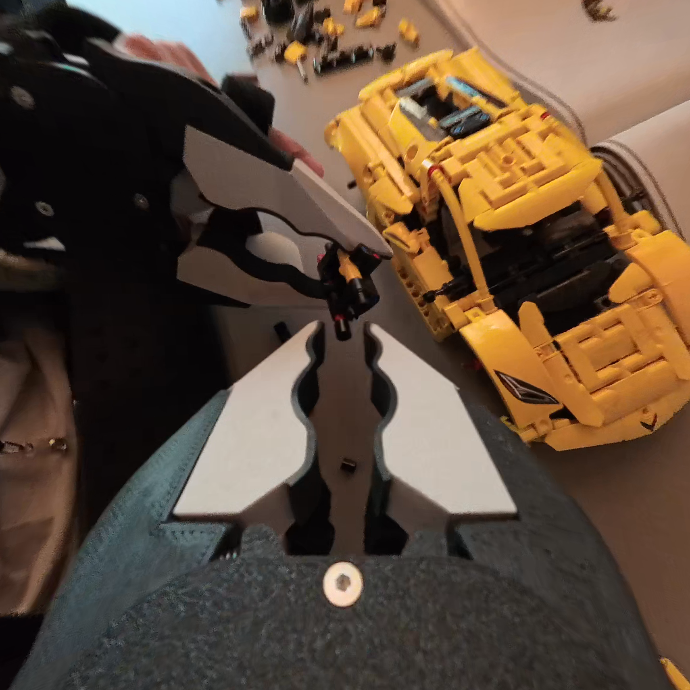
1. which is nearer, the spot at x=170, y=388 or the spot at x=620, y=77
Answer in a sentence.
Pretty sure it's the spot at x=170, y=388.
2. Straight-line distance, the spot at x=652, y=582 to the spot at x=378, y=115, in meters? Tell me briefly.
Roughly 0.299 meters.
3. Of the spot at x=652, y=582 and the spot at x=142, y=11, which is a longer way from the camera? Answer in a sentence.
The spot at x=142, y=11 is farther.
